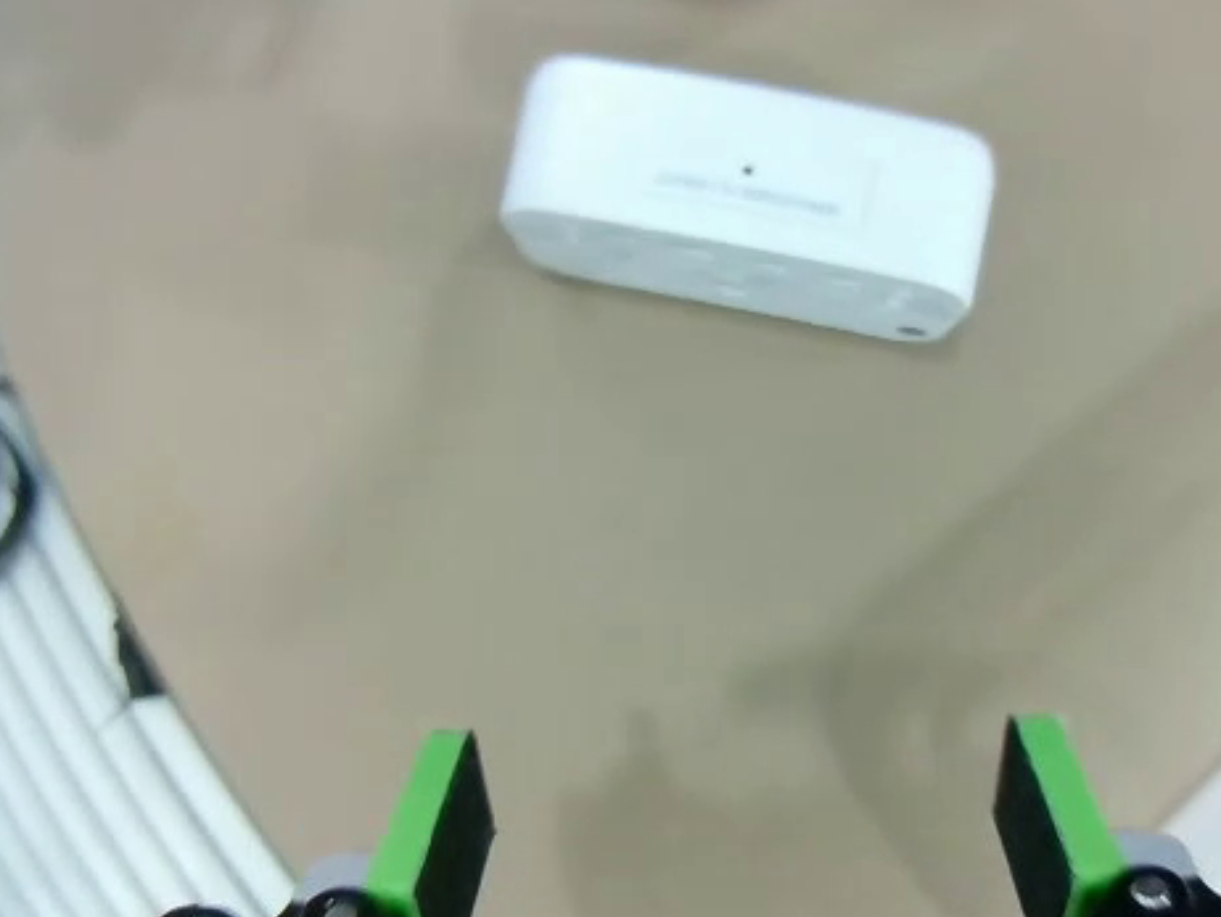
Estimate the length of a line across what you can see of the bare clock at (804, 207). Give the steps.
Physical size ≈ 13.3 cm
Opposite edges: (513, 151), (985, 243)
Size in pixels = √((985 - 513)² + (243 - 151)²) = 481 px
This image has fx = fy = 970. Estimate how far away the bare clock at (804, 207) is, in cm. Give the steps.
Depth = focal length · physical size / size in pixels = 970 · 13.3 / 481 = 26.8 cm
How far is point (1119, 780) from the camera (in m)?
0.303
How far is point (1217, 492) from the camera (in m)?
0.314
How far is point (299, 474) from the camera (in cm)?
31.1
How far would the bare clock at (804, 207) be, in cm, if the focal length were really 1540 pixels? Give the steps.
Depth = focal length · physical size / size in pixels = 1540 · 13.3 / 481 = 42.6 cm
